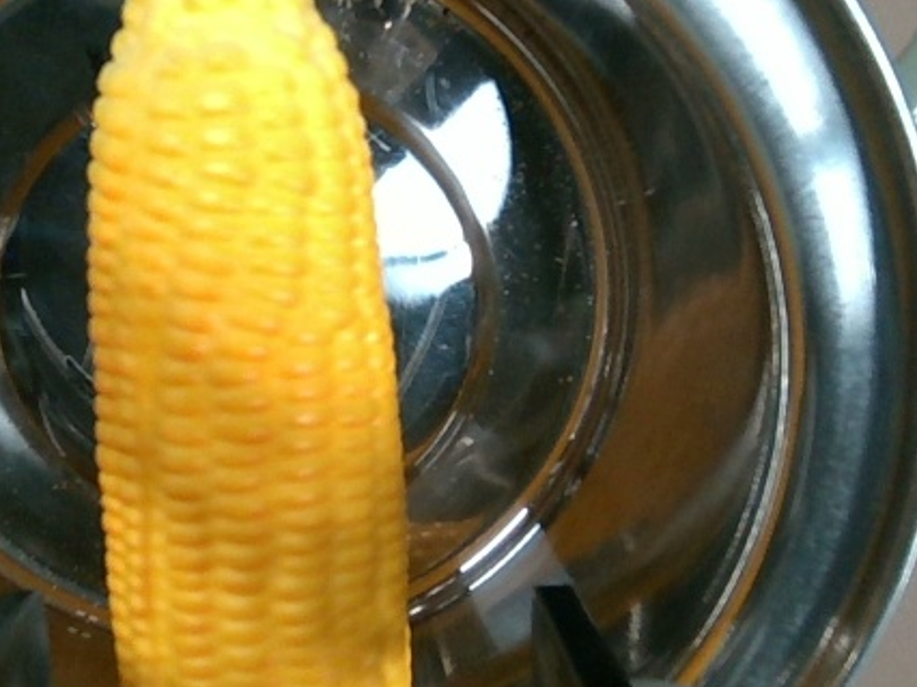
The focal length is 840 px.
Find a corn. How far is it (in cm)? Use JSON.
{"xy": [246, 425], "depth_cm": 13.0}
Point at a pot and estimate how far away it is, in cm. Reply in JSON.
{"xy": [859, 317], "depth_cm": 13.0}
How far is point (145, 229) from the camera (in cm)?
12.5
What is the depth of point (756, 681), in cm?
14.7
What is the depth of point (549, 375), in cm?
21.4
